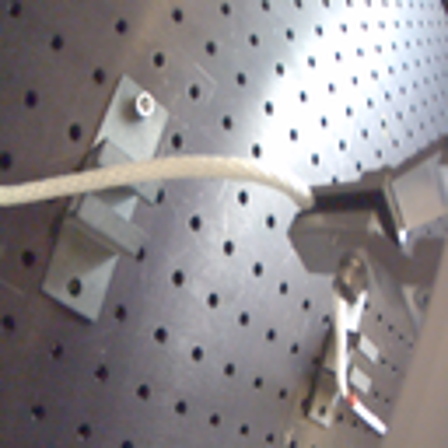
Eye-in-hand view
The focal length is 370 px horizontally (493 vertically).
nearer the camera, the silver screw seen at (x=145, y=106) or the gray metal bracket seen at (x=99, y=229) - The gray metal bracket
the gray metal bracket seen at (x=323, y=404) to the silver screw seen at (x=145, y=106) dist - 19.7cm
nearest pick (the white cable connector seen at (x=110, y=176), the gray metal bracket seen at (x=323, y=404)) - The white cable connector
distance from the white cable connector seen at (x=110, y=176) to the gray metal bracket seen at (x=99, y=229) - 1.8cm
